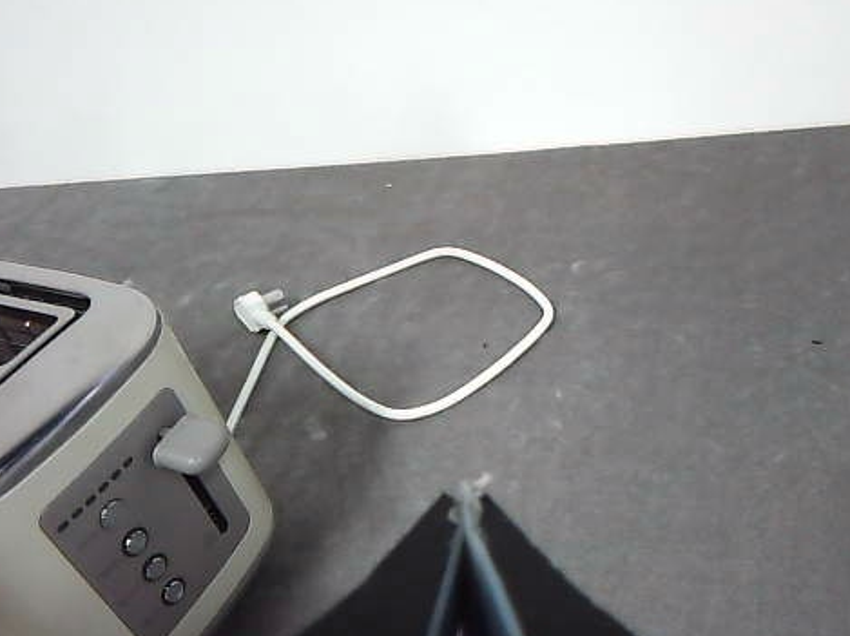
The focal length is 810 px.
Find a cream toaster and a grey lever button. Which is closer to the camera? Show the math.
Cream toaster: at (46, 464), depth ≈ 33.9 cm
Grey lever button: at (193, 444), depth ≈ 38.2 cm
Comparison: 33.9 < 38.2
Answer: cream toaster
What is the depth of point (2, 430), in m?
0.341
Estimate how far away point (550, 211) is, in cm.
71.8
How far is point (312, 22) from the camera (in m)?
0.774
